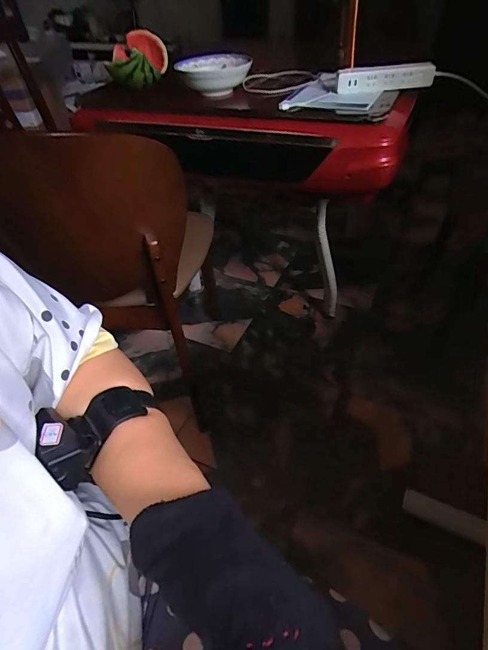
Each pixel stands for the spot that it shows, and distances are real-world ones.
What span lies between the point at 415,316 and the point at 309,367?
1.458 feet

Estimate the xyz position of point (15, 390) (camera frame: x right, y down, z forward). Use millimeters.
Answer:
(-146, 42, 251)

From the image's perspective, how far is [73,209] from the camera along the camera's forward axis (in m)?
0.665

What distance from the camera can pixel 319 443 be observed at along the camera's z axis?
112.8 centimetres

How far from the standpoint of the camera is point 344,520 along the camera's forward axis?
3.274ft

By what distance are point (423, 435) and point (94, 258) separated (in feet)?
3.231

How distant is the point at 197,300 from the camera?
1639mm

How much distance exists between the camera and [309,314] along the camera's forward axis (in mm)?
1520

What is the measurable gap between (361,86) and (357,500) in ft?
3.398

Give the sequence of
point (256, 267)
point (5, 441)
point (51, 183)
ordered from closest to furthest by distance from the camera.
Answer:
point (5, 441), point (51, 183), point (256, 267)

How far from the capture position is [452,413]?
1.145 metres

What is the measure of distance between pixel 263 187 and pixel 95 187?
0.517 m

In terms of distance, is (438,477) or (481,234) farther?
(481,234)

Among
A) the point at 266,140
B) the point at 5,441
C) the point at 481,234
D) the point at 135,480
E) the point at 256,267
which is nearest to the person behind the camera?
the point at 5,441

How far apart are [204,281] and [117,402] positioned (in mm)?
1355

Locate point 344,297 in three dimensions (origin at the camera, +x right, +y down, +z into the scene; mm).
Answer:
(404, -112, 1573)

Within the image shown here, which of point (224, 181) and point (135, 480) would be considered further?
point (224, 181)

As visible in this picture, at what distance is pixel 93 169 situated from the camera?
1.977 ft

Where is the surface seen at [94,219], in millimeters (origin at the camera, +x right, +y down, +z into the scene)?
(-268, -189, 700)

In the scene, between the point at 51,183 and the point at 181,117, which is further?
the point at 181,117

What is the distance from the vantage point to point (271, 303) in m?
1.579

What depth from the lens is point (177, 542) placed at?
0.737ft

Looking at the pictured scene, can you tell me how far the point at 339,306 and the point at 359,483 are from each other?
0.695 metres
